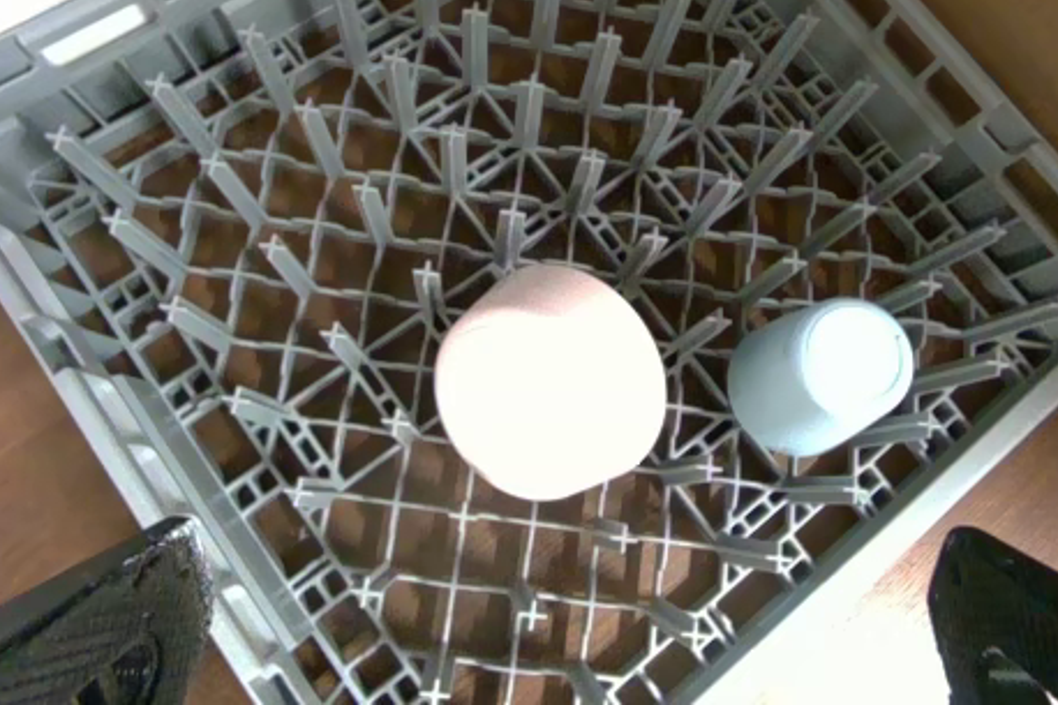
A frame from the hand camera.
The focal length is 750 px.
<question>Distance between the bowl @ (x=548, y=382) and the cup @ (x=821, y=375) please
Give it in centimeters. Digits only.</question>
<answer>12.6</answer>
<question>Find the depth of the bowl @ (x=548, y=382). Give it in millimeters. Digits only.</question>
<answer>358</answer>
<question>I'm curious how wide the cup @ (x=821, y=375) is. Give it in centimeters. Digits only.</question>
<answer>6.5</answer>
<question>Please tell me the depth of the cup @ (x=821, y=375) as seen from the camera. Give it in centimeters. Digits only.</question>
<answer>34.3</answer>
